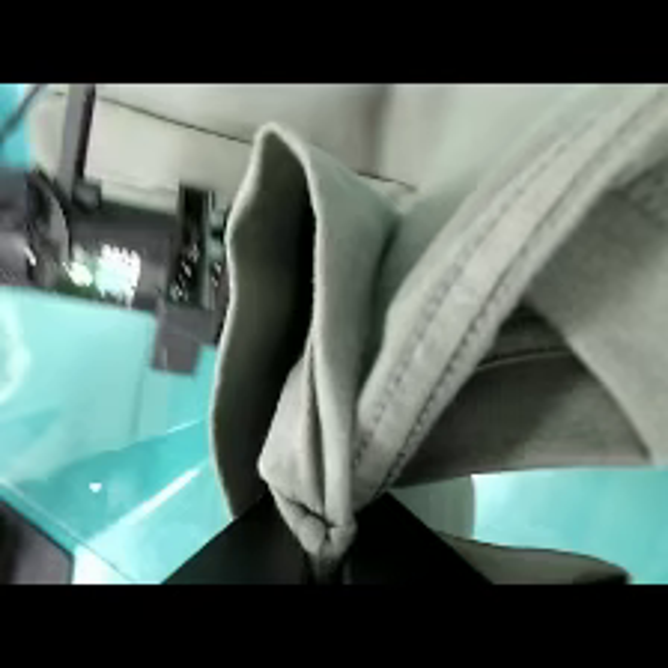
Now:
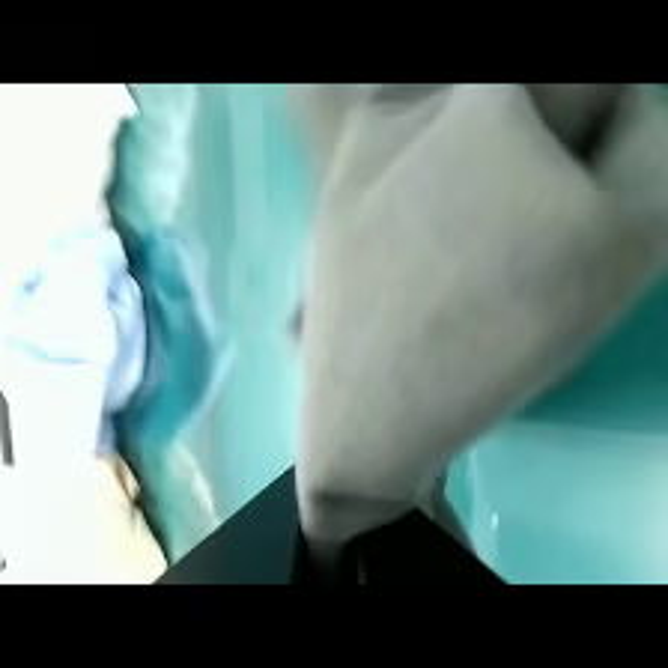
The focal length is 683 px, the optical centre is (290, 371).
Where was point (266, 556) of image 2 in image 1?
on the gripper
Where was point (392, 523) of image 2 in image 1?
on the gripper
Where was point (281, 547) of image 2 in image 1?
on the gripper
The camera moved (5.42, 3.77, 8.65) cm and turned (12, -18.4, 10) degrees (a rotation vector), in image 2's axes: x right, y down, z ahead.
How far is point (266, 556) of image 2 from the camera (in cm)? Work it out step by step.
Match in image 1: it moves with the camera, so can't triangulate
Depth ~ 11.3 cm
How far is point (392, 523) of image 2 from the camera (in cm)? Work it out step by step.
Match in image 1: it moves with the camera, so can't triangulate
Depth ~ 12.6 cm
